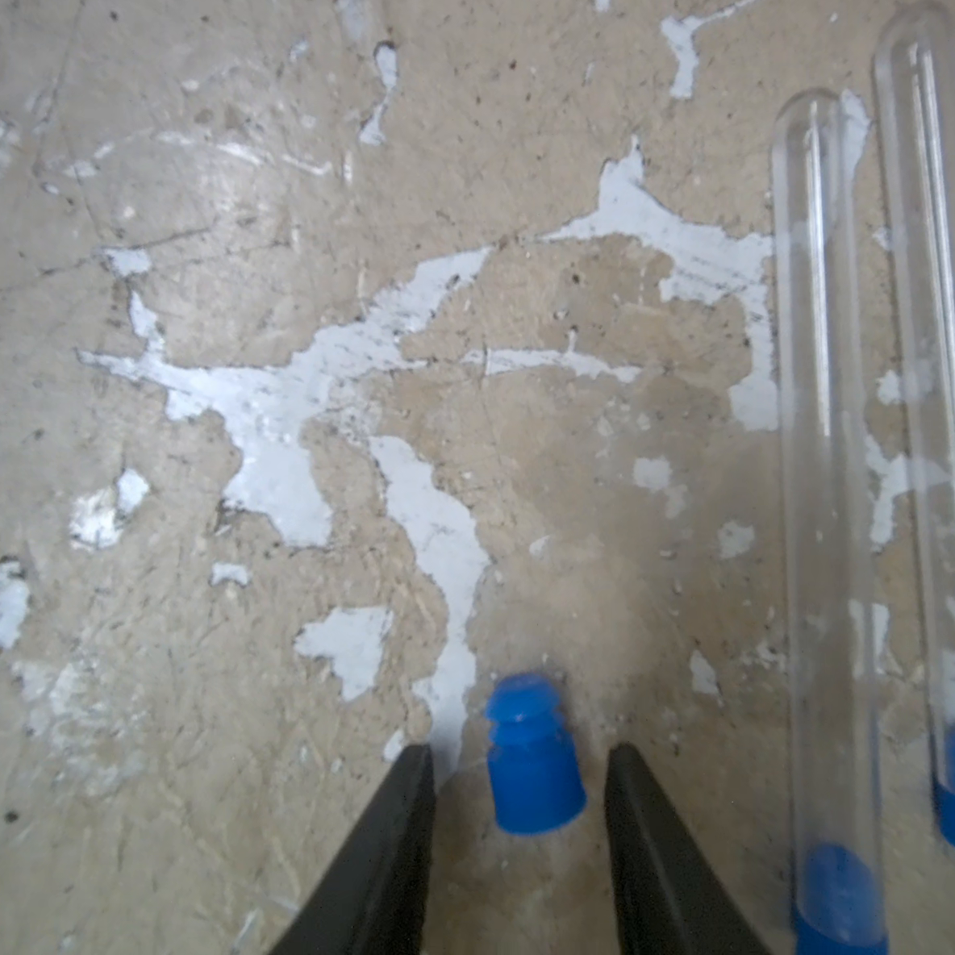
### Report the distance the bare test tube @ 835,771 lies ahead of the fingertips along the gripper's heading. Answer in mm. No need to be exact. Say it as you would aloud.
Thirteen millimetres.

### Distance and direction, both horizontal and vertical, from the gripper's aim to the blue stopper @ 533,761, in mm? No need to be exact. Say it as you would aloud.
Two millimetres to the right; six millimetres up.

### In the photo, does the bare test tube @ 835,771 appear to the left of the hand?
Nope.

